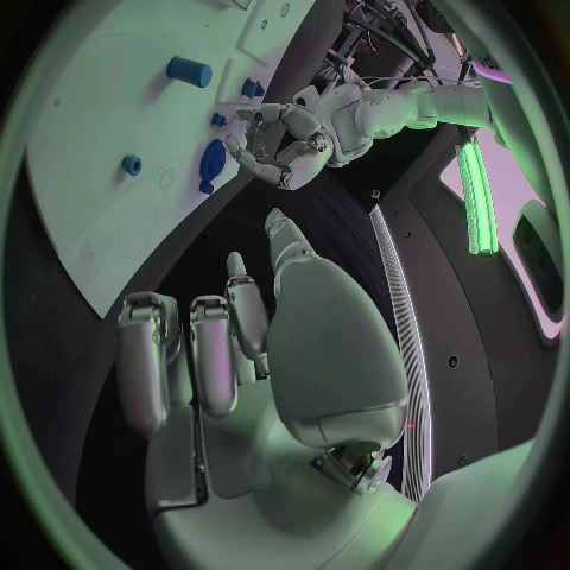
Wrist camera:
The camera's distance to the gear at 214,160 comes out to 0.2 meters.
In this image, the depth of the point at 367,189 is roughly 2.5 meters.
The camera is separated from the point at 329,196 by 1.8 meters.
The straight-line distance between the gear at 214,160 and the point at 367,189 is 3.2 meters.
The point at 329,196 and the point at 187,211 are 1.9 meters apart.
